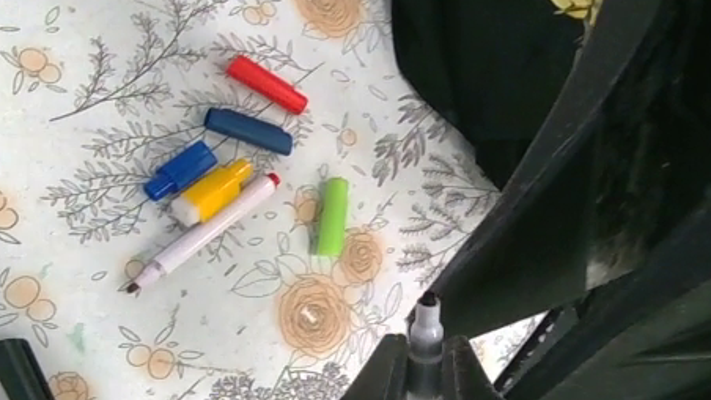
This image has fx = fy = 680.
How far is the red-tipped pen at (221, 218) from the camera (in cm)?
30.6
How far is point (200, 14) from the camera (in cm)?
32.1
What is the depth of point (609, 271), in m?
0.19
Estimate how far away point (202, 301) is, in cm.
30.5
